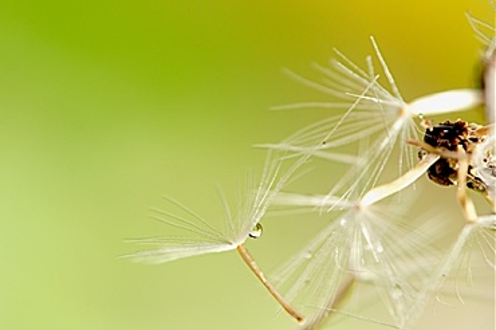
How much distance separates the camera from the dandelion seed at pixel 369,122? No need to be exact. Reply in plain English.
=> The distance from the camera to the dandelion seed at pixel 369,122 is 6 centimetres.
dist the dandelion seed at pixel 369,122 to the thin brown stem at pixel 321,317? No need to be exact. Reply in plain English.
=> The dandelion seed at pixel 369,122 and the thin brown stem at pixel 321,317 are 1 centimetre apart.
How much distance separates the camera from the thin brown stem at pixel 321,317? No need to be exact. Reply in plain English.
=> The z-distance from the camera to the thin brown stem at pixel 321,317 is 6 centimetres.
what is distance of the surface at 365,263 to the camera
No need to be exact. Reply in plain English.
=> The surface at 365,263 appears at a camera distance of 6 centimetres.
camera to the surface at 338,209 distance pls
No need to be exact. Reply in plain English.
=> The distance from the camera to the surface at 338,209 is 6 centimetres.
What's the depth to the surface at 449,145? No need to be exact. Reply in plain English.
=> In camera coordinates, the surface at 449,145 has a depth of 5 centimetres.
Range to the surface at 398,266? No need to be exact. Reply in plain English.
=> In camera coordinates, the surface at 398,266 has a depth of 6 centimetres.
